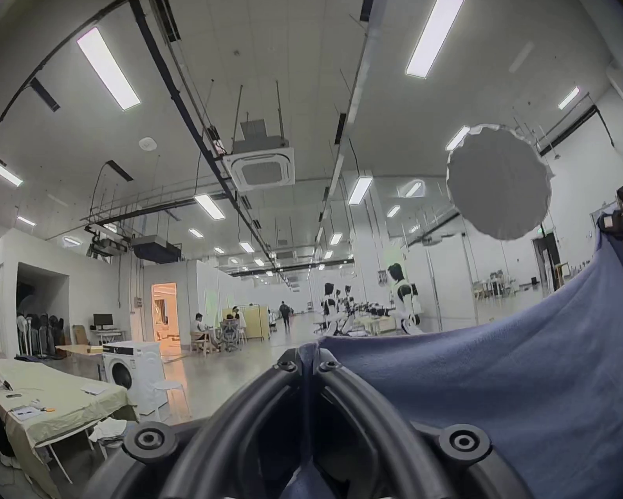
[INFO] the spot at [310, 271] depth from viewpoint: 870.6 cm
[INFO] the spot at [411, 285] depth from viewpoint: 285.7 cm
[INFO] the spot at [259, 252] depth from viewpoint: 894.6 cm
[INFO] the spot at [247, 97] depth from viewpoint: 390.7 cm
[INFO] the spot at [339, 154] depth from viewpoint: 470.1 cm
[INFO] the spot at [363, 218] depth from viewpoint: 708.5 cm
